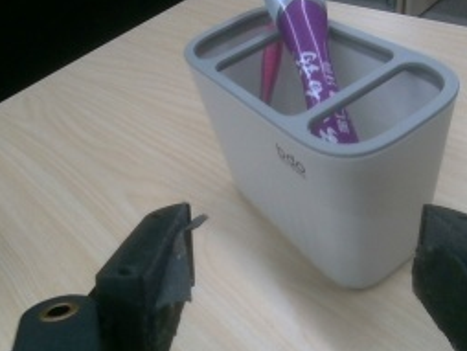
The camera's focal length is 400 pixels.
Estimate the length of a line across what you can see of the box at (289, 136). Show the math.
Actual span ≈ 13.5 cm
Edges: (206, 107), (433, 187)
Apparent span = √((433 - 206)² + (187 - 107)²) = 241 px
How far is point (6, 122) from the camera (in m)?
0.442
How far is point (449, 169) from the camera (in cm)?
28.9
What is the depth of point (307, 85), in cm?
20.0
